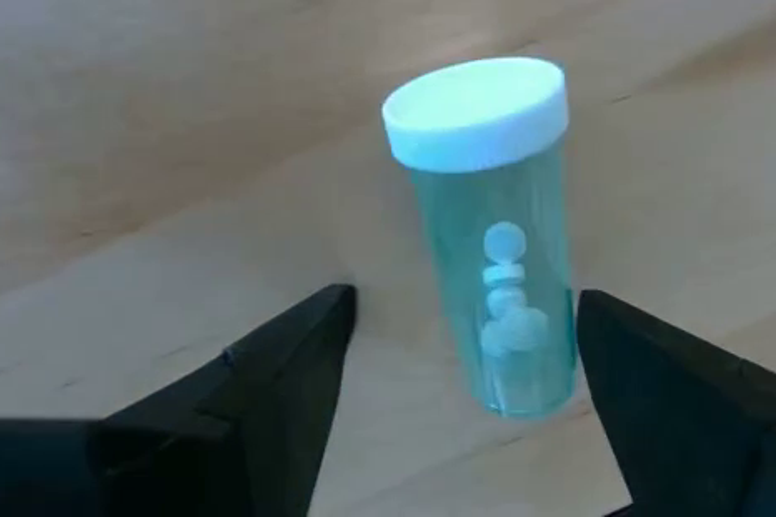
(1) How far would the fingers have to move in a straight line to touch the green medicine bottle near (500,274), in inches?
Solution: 1.0 inches
